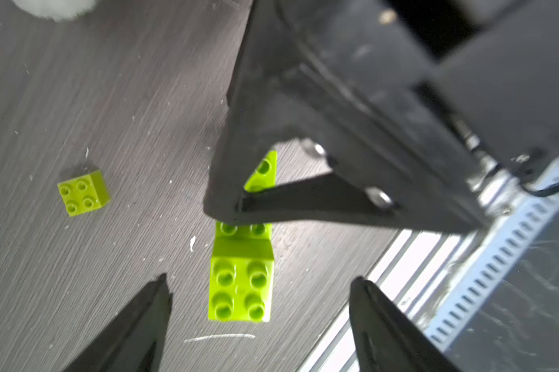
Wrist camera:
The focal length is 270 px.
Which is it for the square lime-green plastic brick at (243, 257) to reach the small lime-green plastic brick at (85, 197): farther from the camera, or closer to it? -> Farther.
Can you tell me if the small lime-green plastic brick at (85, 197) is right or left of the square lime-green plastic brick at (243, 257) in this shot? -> Left.
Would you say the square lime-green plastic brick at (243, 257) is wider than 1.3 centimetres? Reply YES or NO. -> YES.
